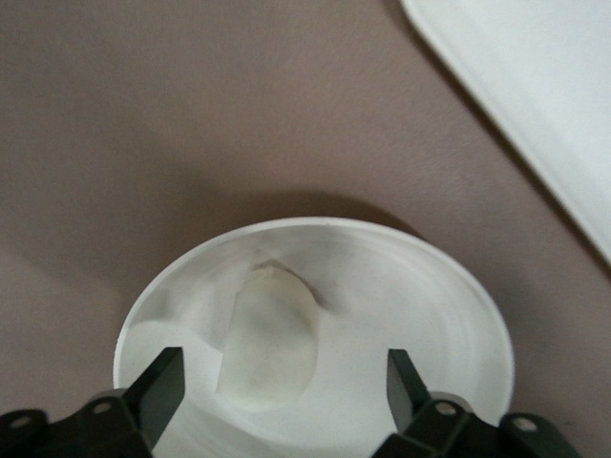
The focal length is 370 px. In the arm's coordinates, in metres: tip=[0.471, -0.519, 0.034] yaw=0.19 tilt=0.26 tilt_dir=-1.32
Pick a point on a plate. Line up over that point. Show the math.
Plate: at (387, 290)
Spot straight below the gripper: (285, 372)
Offset right in the image ≈ 0.052 m
Offset up in the image ≈ 0.022 m
Image right, in the arm's axes = (cos(yaw), sin(yaw)) = (cos(0.19), sin(0.19)) = (0.982, 0.189)
Image up, in the arm's axes = (-sin(yaw), cos(yaw)) = (-0.189, 0.982)
Move = offset right × image right + offset up × image up = 0.052 × (0.982, 0.189) + 0.022 × (-0.189, 0.982) = (0.047, 0.031) m
Target = tip + move = (0.471, -0.519) + (0.047, 0.031) = (0.518, -0.488) m
Length of the move = √(0.047² + 0.031²) = 0.056 m
Lined up to begin with (within 0.02 m)? 0.056 ≥ 0.02, so no
